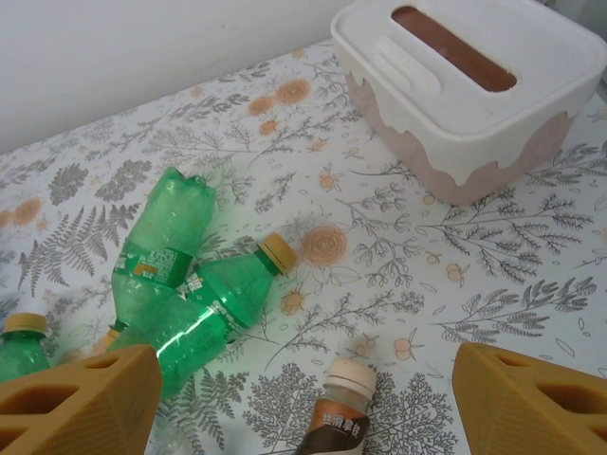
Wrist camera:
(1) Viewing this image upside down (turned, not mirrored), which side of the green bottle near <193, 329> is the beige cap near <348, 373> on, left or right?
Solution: left
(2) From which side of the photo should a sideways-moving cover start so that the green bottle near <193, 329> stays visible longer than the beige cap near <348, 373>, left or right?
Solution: right
